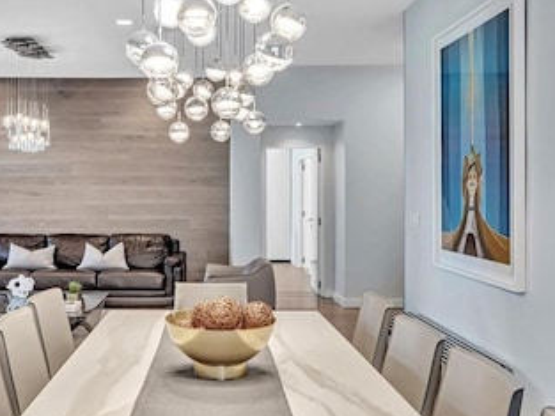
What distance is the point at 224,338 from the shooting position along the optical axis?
1.84 meters

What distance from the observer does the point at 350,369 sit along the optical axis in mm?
2118

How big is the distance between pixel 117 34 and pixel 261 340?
4370mm

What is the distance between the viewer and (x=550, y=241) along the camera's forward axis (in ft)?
10.2

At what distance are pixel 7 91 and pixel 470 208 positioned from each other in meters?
6.04

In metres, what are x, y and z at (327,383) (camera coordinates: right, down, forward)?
(0.14, 0.53, 1.94)

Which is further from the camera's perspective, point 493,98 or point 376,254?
point 376,254

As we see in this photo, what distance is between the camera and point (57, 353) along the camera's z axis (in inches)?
107

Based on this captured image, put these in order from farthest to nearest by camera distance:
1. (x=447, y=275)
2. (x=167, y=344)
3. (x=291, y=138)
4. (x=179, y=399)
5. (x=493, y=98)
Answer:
(x=291, y=138) > (x=447, y=275) > (x=493, y=98) > (x=167, y=344) > (x=179, y=399)

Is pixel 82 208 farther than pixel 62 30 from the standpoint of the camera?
Yes

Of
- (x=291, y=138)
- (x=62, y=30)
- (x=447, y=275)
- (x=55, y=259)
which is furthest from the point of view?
(x=291, y=138)

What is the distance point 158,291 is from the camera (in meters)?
6.63

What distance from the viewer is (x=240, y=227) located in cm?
778

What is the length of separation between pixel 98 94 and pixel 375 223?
3703mm

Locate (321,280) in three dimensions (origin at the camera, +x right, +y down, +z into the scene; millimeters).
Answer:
(561, 971, 8634)

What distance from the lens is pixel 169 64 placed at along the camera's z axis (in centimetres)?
190

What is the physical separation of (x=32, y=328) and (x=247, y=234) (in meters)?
5.45

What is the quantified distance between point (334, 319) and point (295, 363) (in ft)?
15.7

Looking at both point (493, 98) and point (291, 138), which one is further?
point (291, 138)

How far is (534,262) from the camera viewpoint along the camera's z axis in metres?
3.25

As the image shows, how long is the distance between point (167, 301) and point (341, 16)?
10.8 ft

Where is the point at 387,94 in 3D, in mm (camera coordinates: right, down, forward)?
(1254, -1328, 7693)

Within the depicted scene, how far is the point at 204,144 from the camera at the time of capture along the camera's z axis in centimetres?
776
